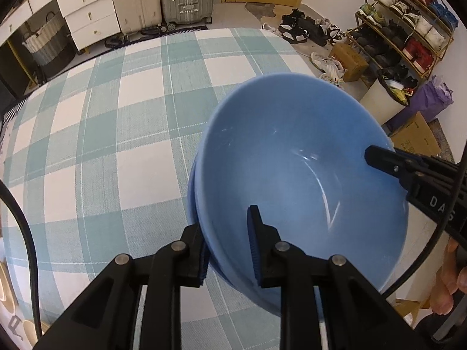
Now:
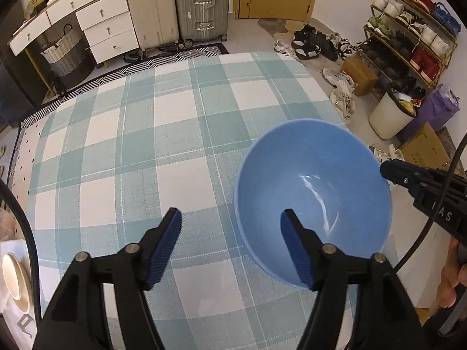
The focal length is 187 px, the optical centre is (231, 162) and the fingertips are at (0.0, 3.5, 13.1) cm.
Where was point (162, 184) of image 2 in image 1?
[122, 172]
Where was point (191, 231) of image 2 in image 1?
[153, 227]
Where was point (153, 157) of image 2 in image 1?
[114, 142]
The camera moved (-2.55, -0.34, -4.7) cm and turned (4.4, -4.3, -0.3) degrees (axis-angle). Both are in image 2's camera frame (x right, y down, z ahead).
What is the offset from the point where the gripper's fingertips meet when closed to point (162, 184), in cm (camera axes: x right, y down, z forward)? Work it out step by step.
Same point in image 1: (122, 172)
Lens distortion: too large to triangulate
Estimated depth ≈ 29.3 cm
Right of the camera ≈ -11.4 cm
Down from the camera ≈ 3.5 cm
Offset = (right, down, depth) - fingertips = (-11.4, 3.5, 29.3) - (0.0, 3.5, 13.1) = (-11.4, 0.0, 16.2) cm
Between the fingers? no
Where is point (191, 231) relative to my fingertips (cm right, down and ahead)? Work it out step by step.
Same point in image 1: (153, 227)
Lens distortion: too large to triangulate
Estimated depth ≈ 26.3 cm
Right of the camera ≈ -6.0 cm
Down from the camera ≈ 10.3 cm
Offset = (right, down, depth) - fingertips = (-6.0, 10.3, 26.3) - (0.0, 3.5, 13.1) = (-6.0, 6.8, 13.2) cm
Between the fingers? no
